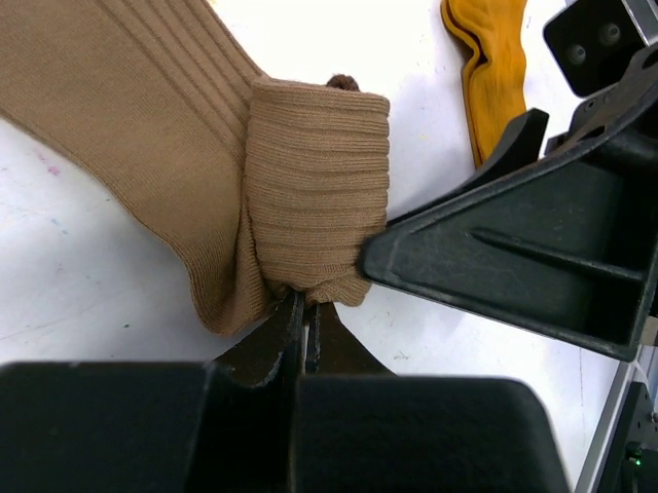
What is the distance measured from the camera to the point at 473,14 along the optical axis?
26.0cm

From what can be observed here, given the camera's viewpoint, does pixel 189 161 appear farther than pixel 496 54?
No

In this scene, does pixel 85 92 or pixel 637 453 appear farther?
pixel 637 453

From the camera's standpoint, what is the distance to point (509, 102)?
287mm

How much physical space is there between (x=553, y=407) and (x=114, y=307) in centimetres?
30.3

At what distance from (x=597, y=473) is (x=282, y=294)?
34.2cm

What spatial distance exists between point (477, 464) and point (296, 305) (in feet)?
0.31

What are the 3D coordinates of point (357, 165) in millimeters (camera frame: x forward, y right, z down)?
(124, 9, -26)

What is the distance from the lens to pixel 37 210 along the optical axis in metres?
0.11

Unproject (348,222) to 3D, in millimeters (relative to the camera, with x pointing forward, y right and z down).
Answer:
(125, 6, -8)

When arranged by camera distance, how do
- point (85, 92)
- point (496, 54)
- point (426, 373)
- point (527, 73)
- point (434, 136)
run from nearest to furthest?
point (85, 92) → point (426, 373) → point (434, 136) → point (496, 54) → point (527, 73)

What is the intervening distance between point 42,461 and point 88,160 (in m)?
0.11

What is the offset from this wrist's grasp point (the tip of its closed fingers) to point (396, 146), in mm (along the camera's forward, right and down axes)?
(63, 42, -72)

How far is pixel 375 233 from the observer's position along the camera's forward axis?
12.8 centimetres

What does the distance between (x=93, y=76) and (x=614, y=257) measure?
0.17 metres

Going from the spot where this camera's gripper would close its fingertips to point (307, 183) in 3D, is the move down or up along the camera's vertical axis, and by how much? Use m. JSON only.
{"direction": "up", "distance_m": 0.038}

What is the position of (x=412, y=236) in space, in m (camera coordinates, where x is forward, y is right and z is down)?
(0.121, 0.026, -0.004)

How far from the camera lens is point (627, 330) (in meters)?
0.11

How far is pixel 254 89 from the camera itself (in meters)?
0.12

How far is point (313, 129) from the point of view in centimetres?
11.9

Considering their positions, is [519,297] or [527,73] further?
[527,73]

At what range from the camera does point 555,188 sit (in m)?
0.12

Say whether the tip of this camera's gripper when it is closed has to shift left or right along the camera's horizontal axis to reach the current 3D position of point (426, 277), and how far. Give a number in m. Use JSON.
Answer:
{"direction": "right", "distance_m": 0.035}

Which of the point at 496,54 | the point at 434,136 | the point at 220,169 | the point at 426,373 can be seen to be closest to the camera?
the point at 220,169

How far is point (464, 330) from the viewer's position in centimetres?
23.1

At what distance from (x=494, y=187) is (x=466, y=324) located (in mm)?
132

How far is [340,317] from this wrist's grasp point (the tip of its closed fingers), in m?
0.03
